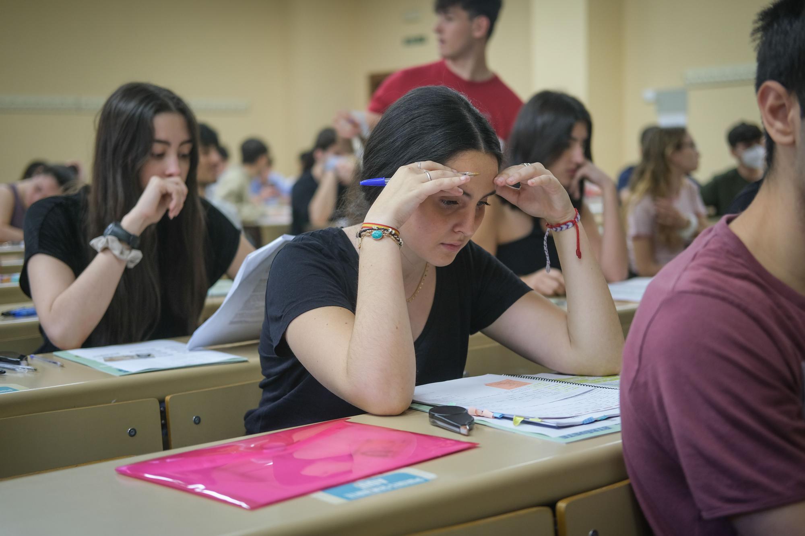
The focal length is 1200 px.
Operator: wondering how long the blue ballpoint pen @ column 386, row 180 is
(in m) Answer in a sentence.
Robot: Judging from the image, the blue ballpoint pen @ column 386, row 180 is about 0.15 m long.
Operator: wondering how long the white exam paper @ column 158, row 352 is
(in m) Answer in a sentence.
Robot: Judging from the image, the white exam paper @ column 158, row 352 is about 0.28 m long.
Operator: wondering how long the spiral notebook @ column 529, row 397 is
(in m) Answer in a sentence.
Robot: Judging from the image, the spiral notebook @ column 529, row 397 is about 0.25 m long.
